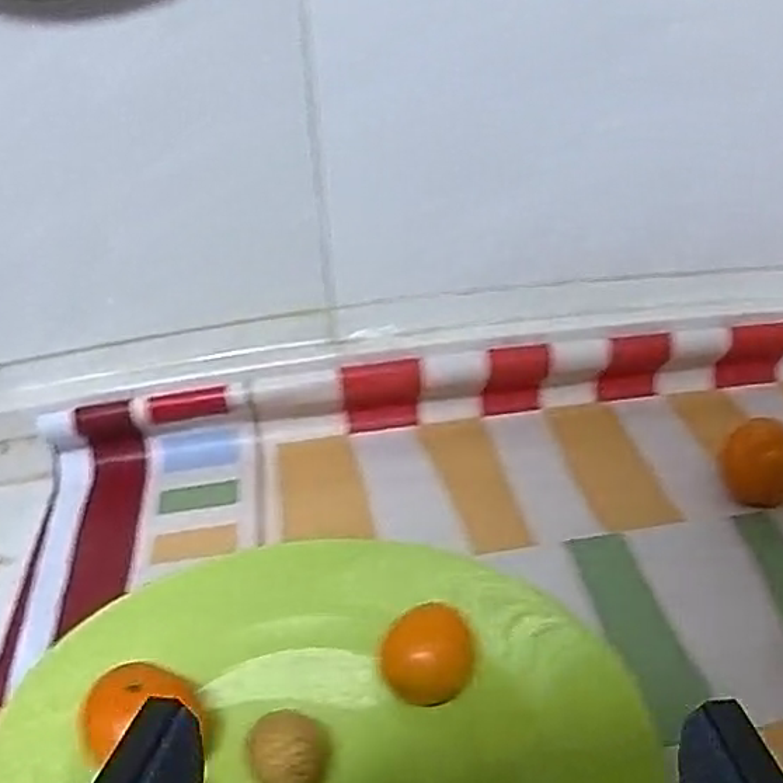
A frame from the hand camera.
Query: Which horizontal direction in the frame leads the orange at (431, 641) to the small tan fruit at (282, 743)?
Result: Left
Query: Is the orange at (431, 641) too wide for the fingers, given they open to 1cm? Write 1 for yes and 0 for no.
Result: 1
